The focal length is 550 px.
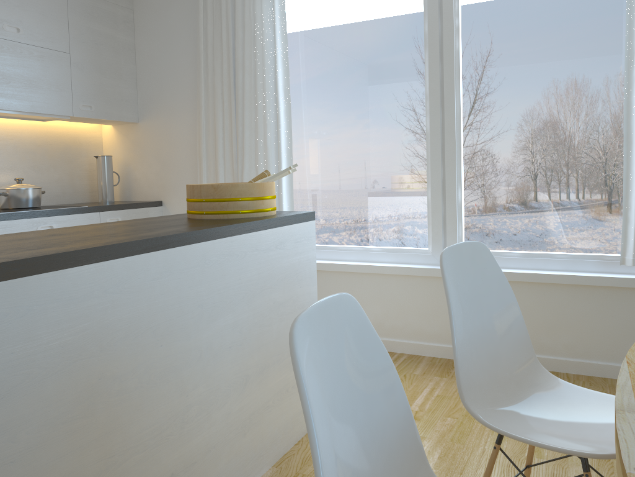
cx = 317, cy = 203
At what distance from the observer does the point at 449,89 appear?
323 centimetres

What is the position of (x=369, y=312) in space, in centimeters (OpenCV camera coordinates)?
(33, 69, 347)

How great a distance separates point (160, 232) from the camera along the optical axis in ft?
5.49

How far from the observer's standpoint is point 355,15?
349cm

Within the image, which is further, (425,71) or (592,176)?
(425,71)

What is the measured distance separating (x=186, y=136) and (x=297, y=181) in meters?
0.93

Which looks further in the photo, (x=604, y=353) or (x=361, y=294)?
(x=361, y=294)

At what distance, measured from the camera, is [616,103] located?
9.47 ft

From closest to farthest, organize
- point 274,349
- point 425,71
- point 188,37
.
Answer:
point 274,349, point 425,71, point 188,37

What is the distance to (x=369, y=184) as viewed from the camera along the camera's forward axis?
3.52 m

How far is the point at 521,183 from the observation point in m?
3.12

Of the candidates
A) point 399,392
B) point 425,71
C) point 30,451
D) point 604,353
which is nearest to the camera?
point 399,392

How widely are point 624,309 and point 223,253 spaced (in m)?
2.19

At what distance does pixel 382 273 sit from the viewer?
3.37 meters

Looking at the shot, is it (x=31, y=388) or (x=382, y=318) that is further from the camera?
(x=382, y=318)

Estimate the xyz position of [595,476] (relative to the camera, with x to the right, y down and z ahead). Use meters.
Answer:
(1.00, 0.98, 1.97)

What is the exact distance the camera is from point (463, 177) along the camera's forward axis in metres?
3.26

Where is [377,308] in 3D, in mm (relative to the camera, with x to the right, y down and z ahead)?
(379, 659, 3444)

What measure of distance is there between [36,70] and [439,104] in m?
2.50

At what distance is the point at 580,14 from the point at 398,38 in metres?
1.01

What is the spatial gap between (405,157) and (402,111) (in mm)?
284

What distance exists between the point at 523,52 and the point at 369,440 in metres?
2.68

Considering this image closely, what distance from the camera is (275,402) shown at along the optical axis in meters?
2.13
